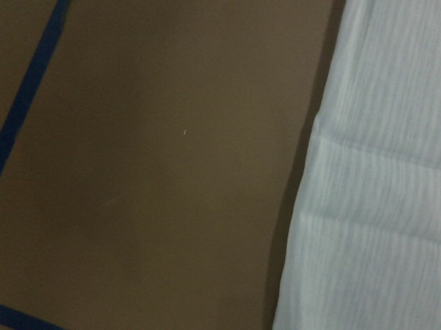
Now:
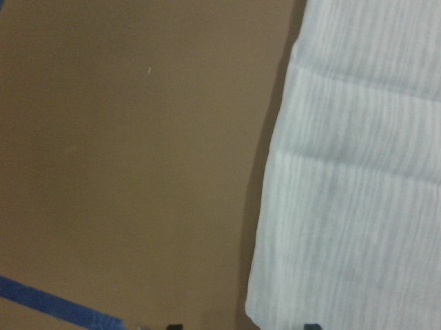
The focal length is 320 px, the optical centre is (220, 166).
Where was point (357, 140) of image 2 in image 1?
[370, 203]
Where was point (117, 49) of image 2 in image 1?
[155, 113]
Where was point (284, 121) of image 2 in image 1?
[307, 185]
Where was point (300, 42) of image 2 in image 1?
[321, 115]
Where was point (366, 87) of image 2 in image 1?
[378, 156]
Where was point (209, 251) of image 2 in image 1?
[237, 301]
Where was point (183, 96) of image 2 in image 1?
[215, 158]
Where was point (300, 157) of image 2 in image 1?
[321, 219]
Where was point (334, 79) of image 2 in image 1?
[350, 147]
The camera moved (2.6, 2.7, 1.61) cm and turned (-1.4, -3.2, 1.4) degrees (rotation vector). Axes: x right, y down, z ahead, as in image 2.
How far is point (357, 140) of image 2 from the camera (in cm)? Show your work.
Match in image 1: (370, 203)
Lens distortion: small
With the camera's turn undone = (370, 203) rotated by (1.4, 3.2, -1.4) degrees = (393, 192)
Disparity in y = 192 − 140 = 52 px
Pixels from centre = 192 − 166 = 26 px
Depth = (focal length × move down − pixels from centre × move ahead) ÷ disparity = (320 × 2.7 − 26 × 1.61) ÷ 52 = (864 − 41.86) ÷ 52 = 822.14 ÷ 52 = 15.8 cm
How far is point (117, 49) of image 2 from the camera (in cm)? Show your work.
Match in image 1: (155, 113)
Lens distortion: small
With the camera's turn undone = (155, 113) rotated by (1.4, 3.2, -1.4) degrees = (172, 107)
Disparity in y = 107 − 49 = 58 px
Pixels from centre = 107 − 166 = -59 px
Depth = (focal length × move down − pixels from centre × move ahead) ÷ disparity = (320 × 2.7 − (-59) × 1.61) ÷ 58 = (864 − (-94.99)) ÷ 58 = 958.99 ÷ 58 = 16.5 cm
